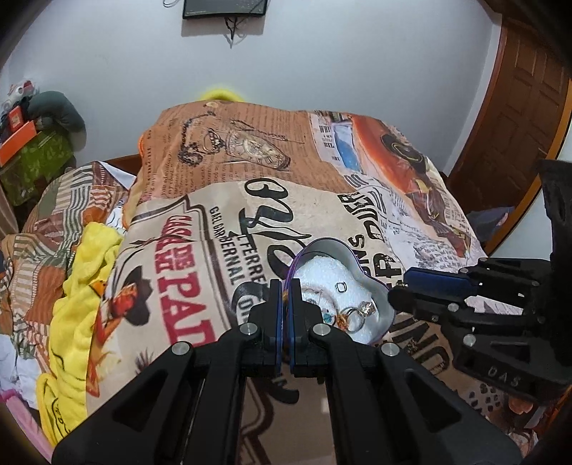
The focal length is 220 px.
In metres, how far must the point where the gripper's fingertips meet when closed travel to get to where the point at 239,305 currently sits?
0.064

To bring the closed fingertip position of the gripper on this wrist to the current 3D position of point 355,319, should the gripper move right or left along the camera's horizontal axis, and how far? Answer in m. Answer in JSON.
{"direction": "right", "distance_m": 0.056}

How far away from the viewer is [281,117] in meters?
0.533

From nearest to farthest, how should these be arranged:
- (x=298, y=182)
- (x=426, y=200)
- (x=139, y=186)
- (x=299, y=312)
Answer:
(x=299, y=312)
(x=298, y=182)
(x=139, y=186)
(x=426, y=200)

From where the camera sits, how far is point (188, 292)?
0.165 meters

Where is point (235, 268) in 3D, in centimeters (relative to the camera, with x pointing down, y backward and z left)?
(3.3, -18.7, 4.5)

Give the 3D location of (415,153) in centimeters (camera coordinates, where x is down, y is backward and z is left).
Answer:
(-23.2, -54.9, -38.6)

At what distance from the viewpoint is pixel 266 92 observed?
1.046 m

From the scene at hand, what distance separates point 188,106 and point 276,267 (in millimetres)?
481

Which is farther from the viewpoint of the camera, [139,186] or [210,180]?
[139,186]

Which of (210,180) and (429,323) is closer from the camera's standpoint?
(429,323)

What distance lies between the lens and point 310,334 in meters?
0.082

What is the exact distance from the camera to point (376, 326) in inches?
6.38

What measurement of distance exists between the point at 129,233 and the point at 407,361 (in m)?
0.340

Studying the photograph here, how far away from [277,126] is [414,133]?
147.7 cm

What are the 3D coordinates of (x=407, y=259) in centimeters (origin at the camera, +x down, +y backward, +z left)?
(3.7, -25.3, -15.7)

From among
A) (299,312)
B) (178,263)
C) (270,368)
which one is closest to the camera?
(270,368)

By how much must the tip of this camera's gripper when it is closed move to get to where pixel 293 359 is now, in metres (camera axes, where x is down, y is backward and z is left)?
(0.014, 0.057, -0.003)

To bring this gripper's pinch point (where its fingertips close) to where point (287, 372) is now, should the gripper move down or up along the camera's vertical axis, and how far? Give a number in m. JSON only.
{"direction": "down", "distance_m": 0.076}

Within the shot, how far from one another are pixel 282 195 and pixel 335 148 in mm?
341

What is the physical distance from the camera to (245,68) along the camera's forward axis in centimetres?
91.3

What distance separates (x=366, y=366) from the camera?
0.065m

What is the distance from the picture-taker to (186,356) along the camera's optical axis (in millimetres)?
63

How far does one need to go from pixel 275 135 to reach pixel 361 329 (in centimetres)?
46.5

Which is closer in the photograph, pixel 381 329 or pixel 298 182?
pixel 381 329

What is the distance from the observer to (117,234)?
31.2 centimetres

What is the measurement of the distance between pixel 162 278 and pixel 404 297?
0.614ft
